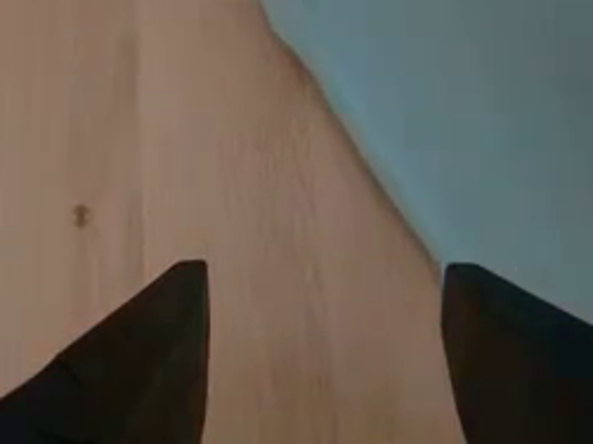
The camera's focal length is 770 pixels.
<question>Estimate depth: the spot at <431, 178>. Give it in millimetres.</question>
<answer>Approx. 191 millimetres.</answer>
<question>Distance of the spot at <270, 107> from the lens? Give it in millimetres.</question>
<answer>Approx. 198 millimetres.</answer>
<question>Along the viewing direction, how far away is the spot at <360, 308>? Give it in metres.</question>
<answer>Approx. 0.186 metres.</answer>
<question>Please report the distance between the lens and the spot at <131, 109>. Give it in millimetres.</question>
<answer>Approx. 197 millimetres.</answer>
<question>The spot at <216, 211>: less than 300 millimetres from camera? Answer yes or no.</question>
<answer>Yes.</answer>
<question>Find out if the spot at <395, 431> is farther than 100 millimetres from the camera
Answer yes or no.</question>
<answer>Yes.</answer>
